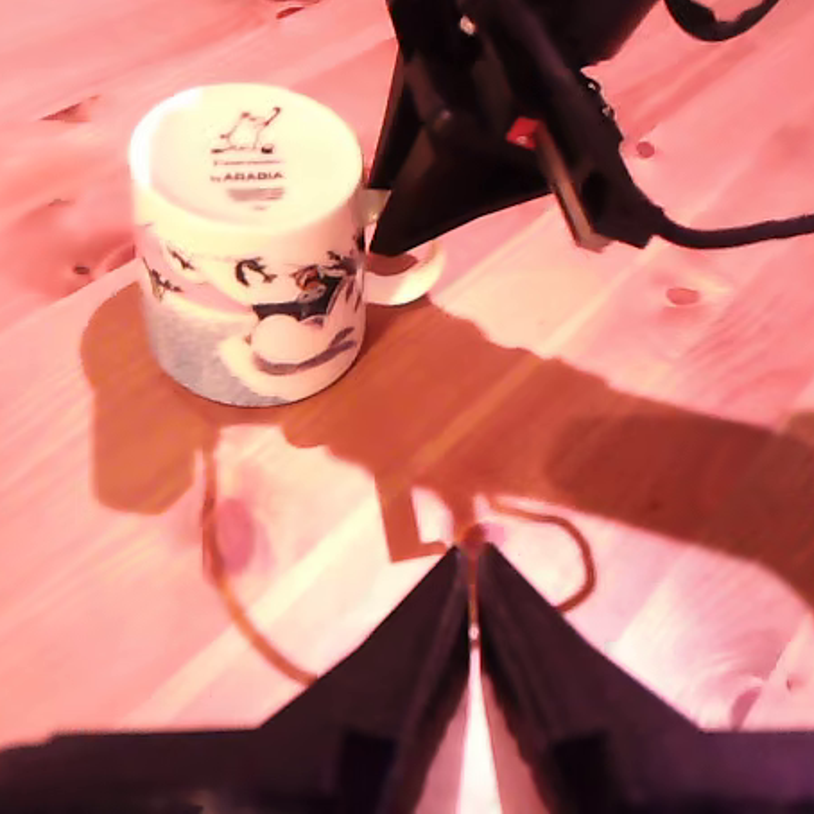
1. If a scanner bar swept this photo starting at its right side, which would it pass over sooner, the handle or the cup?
The handle.
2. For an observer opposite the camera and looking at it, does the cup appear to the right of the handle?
Yes.
